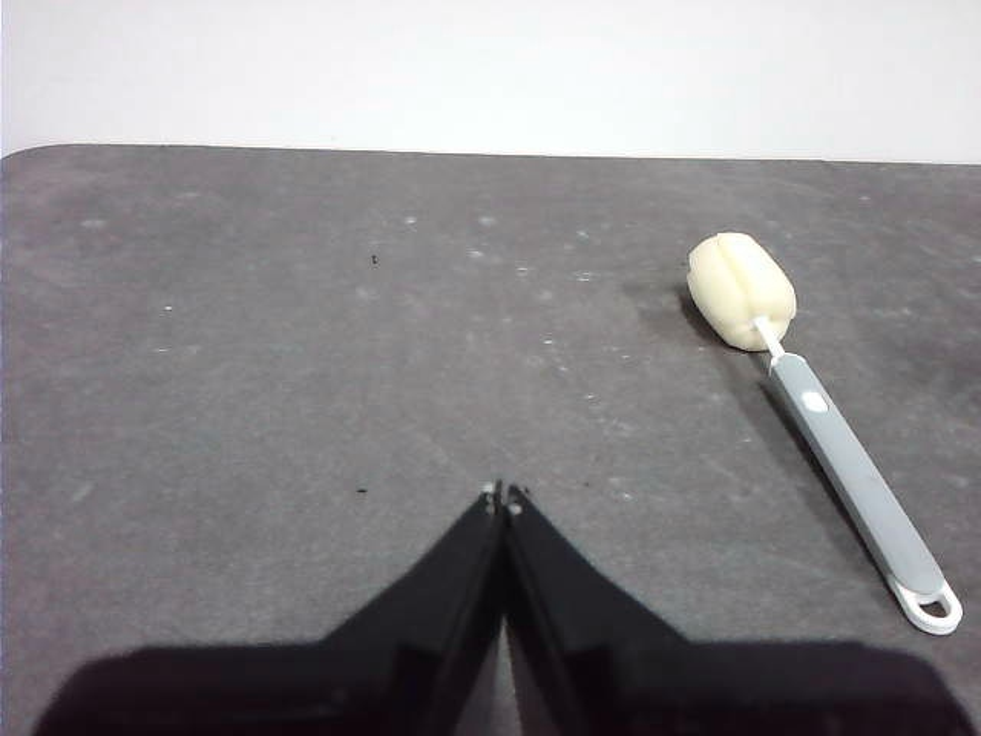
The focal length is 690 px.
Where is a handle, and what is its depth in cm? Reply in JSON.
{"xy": [911, 571], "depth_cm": 27.1}
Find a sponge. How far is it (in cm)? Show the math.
Location: (738, 284)
Endpoints: (701, 243), (780, 338)
Size in pixels = sqrt((780 - 701)^2 + (338 - 243)^2) = 124 px
Physical size: about 7.7 cm
Depth = focal length * physical size / size in pixels = 690 * 7.7 / 124 = 42.8 cm
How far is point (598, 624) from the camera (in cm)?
8.2
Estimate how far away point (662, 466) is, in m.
0.328
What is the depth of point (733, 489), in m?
0.318
